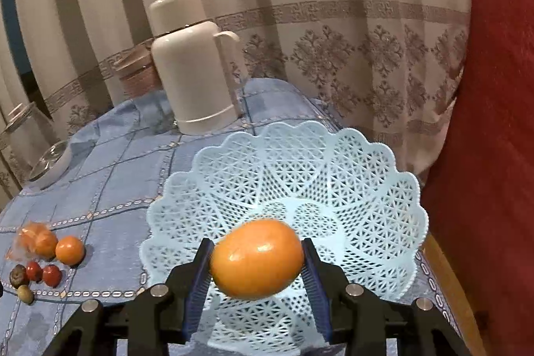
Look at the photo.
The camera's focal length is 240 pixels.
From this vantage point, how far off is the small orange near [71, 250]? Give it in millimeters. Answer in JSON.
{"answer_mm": 221}
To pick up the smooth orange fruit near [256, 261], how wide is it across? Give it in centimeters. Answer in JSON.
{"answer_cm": 4.0}
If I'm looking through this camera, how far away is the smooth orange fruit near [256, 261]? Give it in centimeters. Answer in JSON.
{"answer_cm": 9.1}
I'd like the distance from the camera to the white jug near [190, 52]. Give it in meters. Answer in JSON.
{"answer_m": 0.318}
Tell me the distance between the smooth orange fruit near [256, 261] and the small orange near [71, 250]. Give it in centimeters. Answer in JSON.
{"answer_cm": 26.3}
